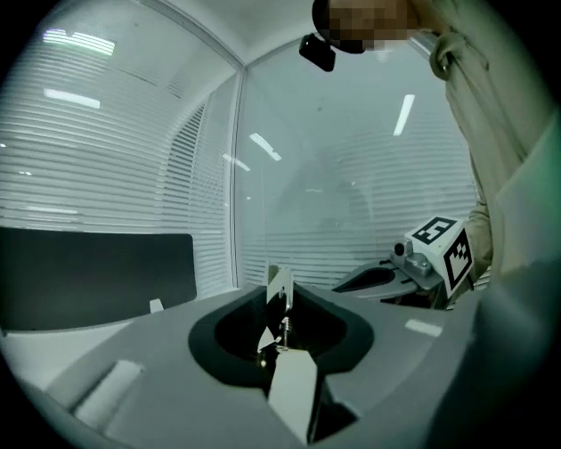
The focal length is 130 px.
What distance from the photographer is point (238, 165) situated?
2.035 ft

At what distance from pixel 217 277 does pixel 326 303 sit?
57.5cm

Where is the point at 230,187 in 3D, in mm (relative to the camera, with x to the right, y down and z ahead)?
(-237, -174, 600)

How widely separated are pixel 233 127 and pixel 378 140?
67.2 cm

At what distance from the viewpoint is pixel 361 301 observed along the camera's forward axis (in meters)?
0.062

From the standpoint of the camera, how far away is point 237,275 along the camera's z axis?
59.6 cm

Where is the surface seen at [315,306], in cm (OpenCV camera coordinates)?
(2.0, 4.6, 6.8)

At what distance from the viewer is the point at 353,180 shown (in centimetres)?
38.9

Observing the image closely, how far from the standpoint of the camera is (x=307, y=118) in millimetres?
458

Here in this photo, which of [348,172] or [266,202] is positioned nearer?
[348,172]

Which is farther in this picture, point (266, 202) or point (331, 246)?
point (266, 202)

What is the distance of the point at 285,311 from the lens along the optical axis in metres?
0.088

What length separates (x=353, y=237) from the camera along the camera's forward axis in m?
0.387

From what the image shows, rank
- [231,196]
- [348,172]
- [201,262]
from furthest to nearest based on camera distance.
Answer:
[231,196] > [201,262] > [348,172]

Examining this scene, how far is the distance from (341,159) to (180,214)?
57.9 centimetres

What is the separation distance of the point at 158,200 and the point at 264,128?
53.1 centimetres

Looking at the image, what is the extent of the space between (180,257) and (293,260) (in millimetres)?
384

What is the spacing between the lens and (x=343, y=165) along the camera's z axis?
1.319ft

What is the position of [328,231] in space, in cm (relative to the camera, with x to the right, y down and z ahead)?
(15.6, 2.2, 42.6)

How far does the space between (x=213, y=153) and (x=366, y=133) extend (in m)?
0.607

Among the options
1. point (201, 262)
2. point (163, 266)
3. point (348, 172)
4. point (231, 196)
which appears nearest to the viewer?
point (163, 266)

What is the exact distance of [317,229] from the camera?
0.443 metres

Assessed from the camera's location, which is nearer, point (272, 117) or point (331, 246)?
point (331, 246)
